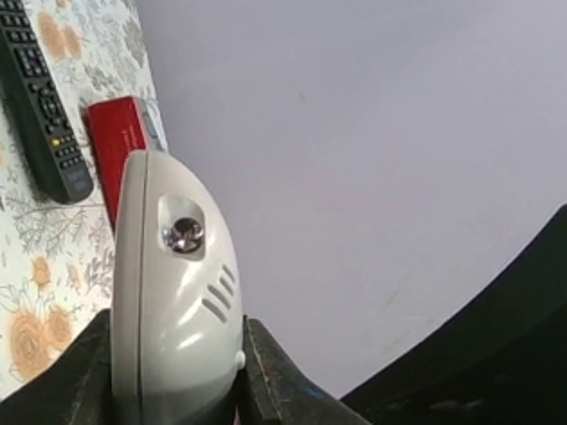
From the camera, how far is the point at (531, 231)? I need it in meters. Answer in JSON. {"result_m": 0.765}
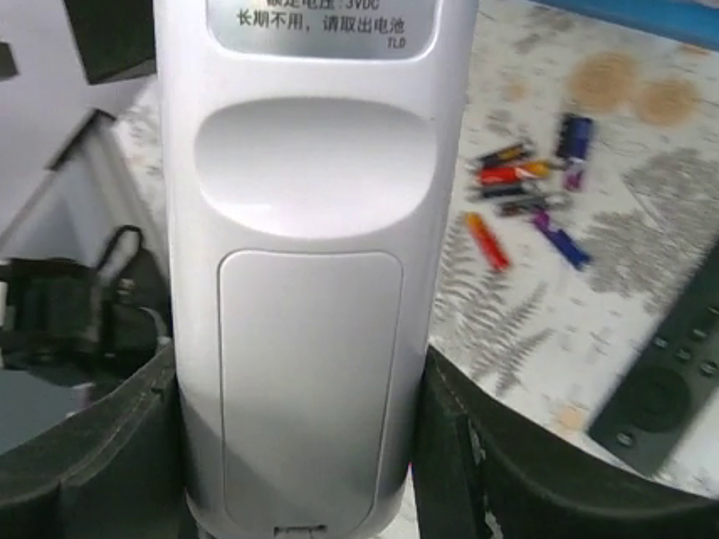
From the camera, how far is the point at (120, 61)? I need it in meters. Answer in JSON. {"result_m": 0.163}
